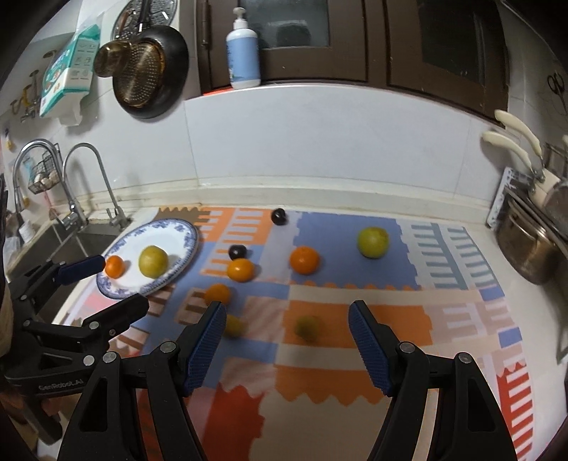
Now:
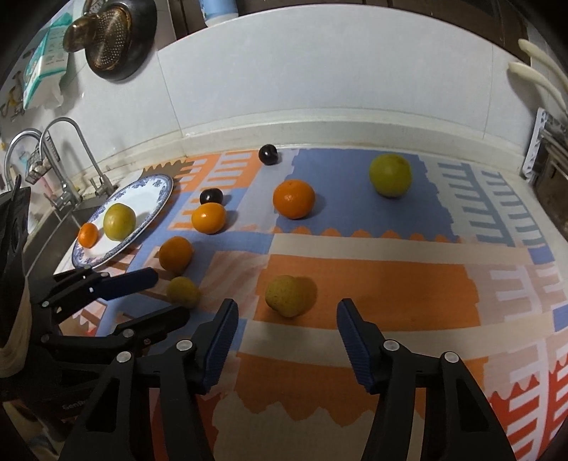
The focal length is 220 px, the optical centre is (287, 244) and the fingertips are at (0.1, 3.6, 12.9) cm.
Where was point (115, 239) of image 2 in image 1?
[150, 276]
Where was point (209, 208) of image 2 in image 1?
[242, 263]
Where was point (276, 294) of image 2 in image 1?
[297, 326]
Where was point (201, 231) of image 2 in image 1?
[234, 279]
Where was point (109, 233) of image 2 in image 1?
[145, 271]
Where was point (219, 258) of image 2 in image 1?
[251, 301]
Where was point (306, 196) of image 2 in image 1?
[314, 259]
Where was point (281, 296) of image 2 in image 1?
[300, 327]
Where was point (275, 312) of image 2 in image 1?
[297, 338]
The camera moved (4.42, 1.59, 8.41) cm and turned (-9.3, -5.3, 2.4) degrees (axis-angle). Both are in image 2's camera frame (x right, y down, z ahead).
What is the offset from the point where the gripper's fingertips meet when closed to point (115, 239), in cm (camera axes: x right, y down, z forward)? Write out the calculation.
Same point in image 1: (150, 276)
Lens distortion: too large to triangulate
Estimated depth ≈ 21.9 cm
Right of the camera ≈ -22.1 cm
Down from the camera ≈ -0.6 cm
From the fingertips = (right, down, depth) - fingertips = (-22.1, -0.6, 21.9) - (0.1, 3.6, 12.9) = (-22.2, -4.2, 9.0) cm
Between the fingers? no
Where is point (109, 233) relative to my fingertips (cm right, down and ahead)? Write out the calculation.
Same point in image 1: (145, 271)
Lens distortion: too large to triangulate
Estimated depth ≈ 21.0 cm
Right of the camera ≈ -22.6 cm
Down from the camera ≈ -1.4 cm
From the fingertips = (right, down, depth) - fingertips = (-22.6, -1.4, 21.0) - (0.1, 3.6, 12.9) = (-22.7, -5.0, 8.1) cm
Between the fingers? no
